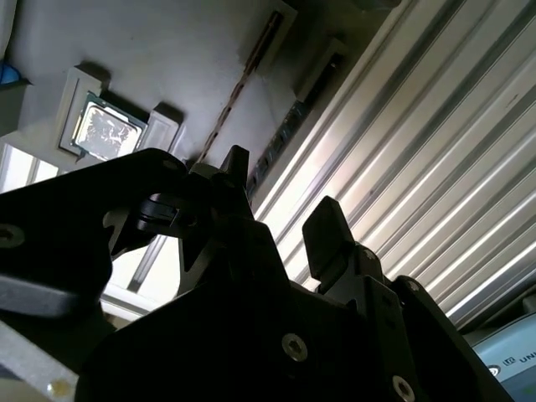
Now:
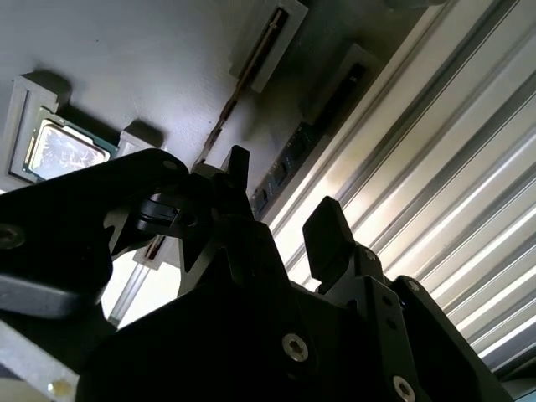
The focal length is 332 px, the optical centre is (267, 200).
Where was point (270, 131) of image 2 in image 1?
[269, 109]
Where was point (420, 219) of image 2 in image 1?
[395, 182]
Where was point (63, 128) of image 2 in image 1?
[104, 109]
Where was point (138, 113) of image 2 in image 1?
[163, 96]
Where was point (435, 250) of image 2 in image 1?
[408, 210]
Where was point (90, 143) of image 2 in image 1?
[126, 121]
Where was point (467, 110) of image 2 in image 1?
[428, 90]
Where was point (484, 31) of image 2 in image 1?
[436, 26]
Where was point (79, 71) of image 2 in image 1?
[118, 63]
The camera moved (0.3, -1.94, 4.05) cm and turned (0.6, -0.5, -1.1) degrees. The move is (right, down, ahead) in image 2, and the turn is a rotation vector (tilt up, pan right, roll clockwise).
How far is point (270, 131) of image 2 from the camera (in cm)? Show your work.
Match in image 1: (269, 109)
Lens distortion: small
Corrected for the turn = (269, 109) rotated by (-0.6, 0.5, 1.1) degrees = (274, 113)
Parallax in y = 113 − 131 = -18 px
Pixels from centre = 113 − 200 = -87 px
Depth = (focal length × move down − pixels from centre × move ahead) / parallax = (332 × (-1.94) − (-87) × 4.05) / (-18) = (-644.08 − (-352.35)) / (-18) = -291.73 / (-18) = 16.2 cm
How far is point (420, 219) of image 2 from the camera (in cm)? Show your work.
Match in image 1: (395, 182)
Lens distortion: small
Corrected for the turn = (395, 182) rotated by (-0.6, 0.5, 1.1) degrees = (399, 188)
Parallax in y = 188 − 219 = -31 px
Pixels from centre = 188 − 200 = -12 px
Depth = (focal length × move down − pixels from centre × move ahead) / parallax = (332 × (-1.94) − (-12) × 4.05) / (-31) = (-644.08 − (-48.6)) / (-31) = -595.48 / (-31) = 19.2 cm
